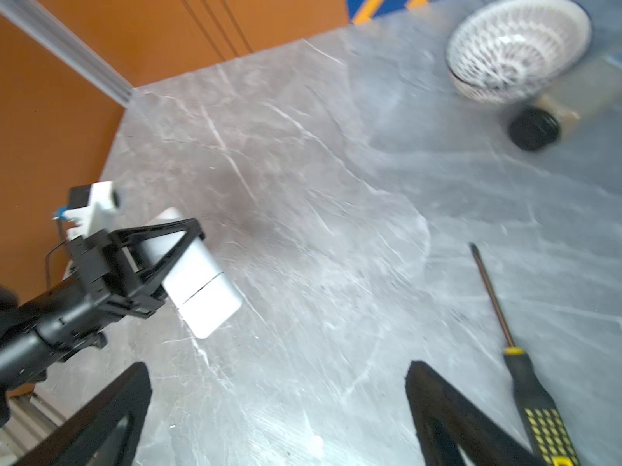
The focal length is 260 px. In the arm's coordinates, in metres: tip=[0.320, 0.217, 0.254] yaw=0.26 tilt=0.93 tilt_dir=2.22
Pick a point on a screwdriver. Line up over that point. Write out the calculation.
Screwdriver: at (551, 444)
Going straight down, the gripper lands at: (370, 346)
Gap right in the image ≈ 0.129 m
Gap up in the image ≈ -0.063 m
Image right, in the arm's axes = (cos(yaw), sin(yaw)) = (cos(0.26), sin(0.26)) = (0.966, 0.257)
Image up, in the arm's axes = (-sin(yaw), cos(yaw)) = (-0.257, 0.966)
Move = gap right × image right + gap up × image up = 0.129 × (0.966, 0.257) + (-0.063) × (-0.257, 0.966) = (0.141, -0.028) m
Target = tip + move = (0.320, 0.217) + (0.141, -0.028) = (0.461, 0.189) m
Distance to move = √(0.141² + (-0.028)²) = 0.144 m
Lined up before the move (within 0.02 m)? 0.144 ≥ 0.02, so no
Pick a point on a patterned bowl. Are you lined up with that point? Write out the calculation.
Patterned bowl: at (520, 41)
Going straight down, the gripper lands at: (370, 346)
Gap right in the image ≈ 0.203 m
Gap up in the image ≈ 0.298 m
Image right, in the arm's axes = (cos(yaw), sin(yaw)) = (cos(0.26), sin(0.26)) = (0.966, 0.257)
Image up, in the arm's axes = (-sin(yaw), cos(yaw)) = (-0.257, 0.966)
Move = gap right × image right + gap up × image up = 0.203 × (0.966, 0.257) + 0.298 × (-0.257, 0.966) = (0.120, 0.340) m
Target = tip + move = (0.320, 0.217) + (0.120, 0.340) = (0.440, 0.557) m
Distance to move = √(0.120² + 0.340²) = 0.361 m
Lined up (within 0.02 m)? 0.361 ≥ 0.02, so no
